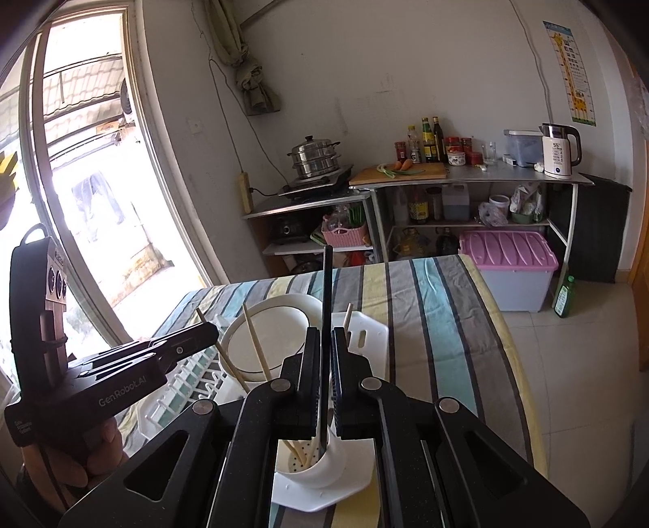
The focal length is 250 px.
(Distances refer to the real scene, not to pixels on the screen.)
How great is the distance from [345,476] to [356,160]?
59.35 inches

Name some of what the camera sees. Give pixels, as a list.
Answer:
- thin black chopstick (326,308)

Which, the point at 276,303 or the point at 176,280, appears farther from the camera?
the point at 176,280

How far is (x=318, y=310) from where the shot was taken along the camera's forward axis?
31.4 centimetres

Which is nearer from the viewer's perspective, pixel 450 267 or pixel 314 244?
pixel 450 267

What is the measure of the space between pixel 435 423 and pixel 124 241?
3314mm

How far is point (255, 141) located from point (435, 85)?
112.4cm

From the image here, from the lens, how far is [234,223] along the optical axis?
4.250 ft

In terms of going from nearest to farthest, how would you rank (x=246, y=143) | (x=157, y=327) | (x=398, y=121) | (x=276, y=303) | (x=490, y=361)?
(x=490, y=361) → (x=276, y=303) → (x=157, y=327) → (x=398, y=121) → (x=246, y=143)

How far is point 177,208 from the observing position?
3.484ft

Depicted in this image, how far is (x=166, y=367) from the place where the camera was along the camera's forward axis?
4.57 inches

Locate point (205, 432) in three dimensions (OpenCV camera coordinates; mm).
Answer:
(-34, 46, 55)

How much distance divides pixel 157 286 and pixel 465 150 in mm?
3507

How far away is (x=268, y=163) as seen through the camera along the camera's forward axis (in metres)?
1.50

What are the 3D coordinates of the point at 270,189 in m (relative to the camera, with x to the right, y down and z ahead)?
(-0.337, -0.538, 1.533)

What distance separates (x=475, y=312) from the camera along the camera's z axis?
0.32 meters

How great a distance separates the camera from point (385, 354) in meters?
0.30

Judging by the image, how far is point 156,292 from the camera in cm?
261.5
